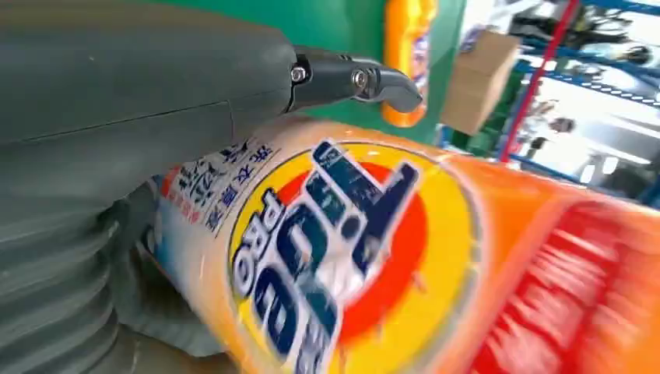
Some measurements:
Operator: Range to point (x=357, y=109)? Roughly is fine.
Robot: 58 centimeters
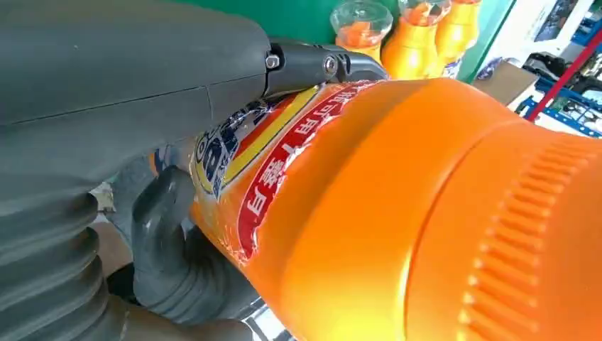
Operator: Range to point (x=332, y=33)? Roughly is fine.
Robot: 34 centimeters
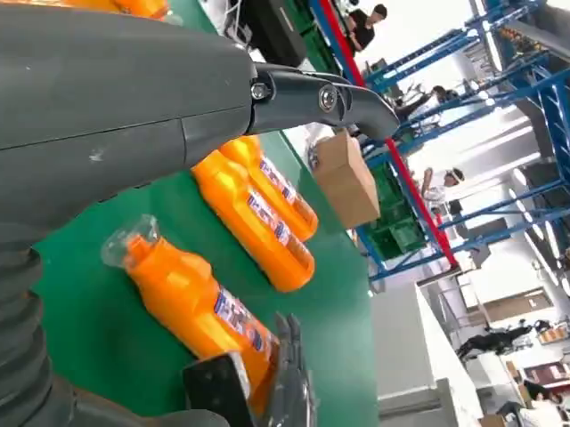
Operator: Range to point (x=96, y=384)? Roughly is fine.
Robot: 33 centimeters
